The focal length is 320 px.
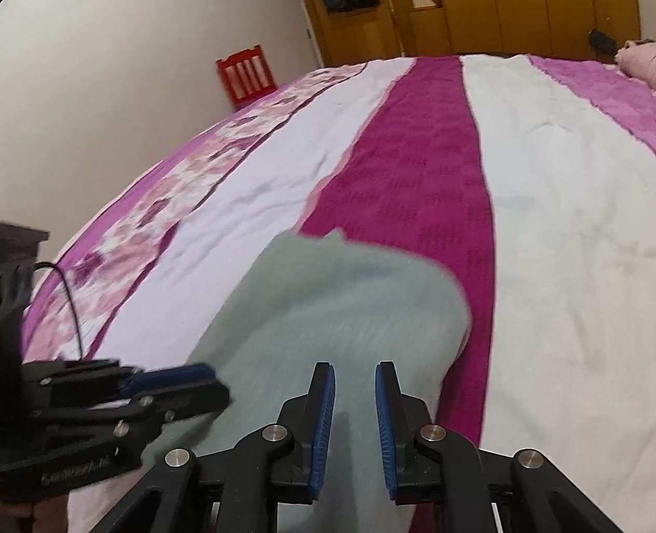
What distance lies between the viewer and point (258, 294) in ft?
0.723

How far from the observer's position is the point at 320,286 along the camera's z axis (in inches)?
8.06

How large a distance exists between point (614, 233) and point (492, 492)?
0.271 m

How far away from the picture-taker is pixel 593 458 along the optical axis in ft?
0.336

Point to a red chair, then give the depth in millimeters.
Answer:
(246, 77), 2048 millimeters

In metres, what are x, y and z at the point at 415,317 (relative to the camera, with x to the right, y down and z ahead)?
(0.047, 0.027, 0.164)

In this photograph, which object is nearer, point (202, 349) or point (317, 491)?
point (317, 491)

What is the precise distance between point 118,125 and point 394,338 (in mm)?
1969

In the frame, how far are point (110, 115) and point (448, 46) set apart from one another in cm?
248.0

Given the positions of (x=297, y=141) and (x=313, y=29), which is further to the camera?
(x=313, y=29)

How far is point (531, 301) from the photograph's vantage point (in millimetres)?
187

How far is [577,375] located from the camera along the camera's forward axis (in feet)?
0.457

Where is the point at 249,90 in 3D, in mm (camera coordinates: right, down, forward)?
(-615, -1330, 2106)

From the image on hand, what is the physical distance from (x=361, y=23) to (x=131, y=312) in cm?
334.8

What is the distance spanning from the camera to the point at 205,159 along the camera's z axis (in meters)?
0.638

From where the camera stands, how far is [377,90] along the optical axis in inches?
27.66

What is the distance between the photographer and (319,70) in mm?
1273

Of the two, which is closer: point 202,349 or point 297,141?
point 202,349
